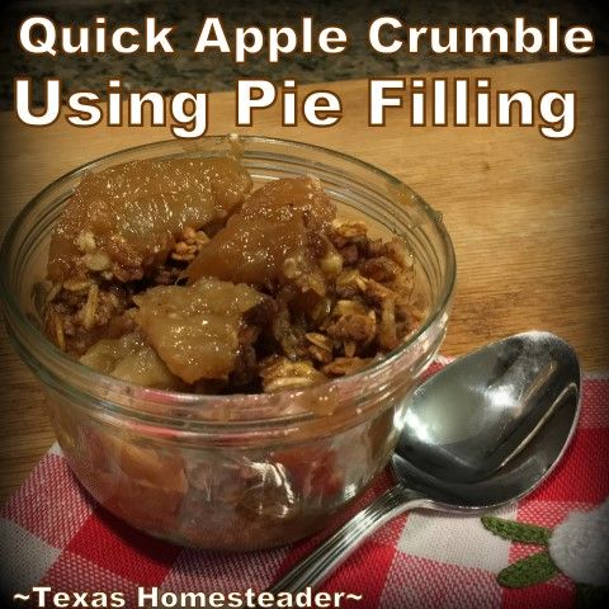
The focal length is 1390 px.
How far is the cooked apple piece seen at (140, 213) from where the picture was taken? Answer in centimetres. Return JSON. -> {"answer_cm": 29.8}
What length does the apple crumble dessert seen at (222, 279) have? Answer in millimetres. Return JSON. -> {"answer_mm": 79}
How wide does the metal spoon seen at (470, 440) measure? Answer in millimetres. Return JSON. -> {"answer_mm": 35}
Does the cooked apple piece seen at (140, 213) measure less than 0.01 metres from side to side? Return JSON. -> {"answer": false}
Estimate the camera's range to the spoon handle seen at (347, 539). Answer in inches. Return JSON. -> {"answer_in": 11.8}
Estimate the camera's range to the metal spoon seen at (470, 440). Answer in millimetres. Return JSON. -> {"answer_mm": 330}
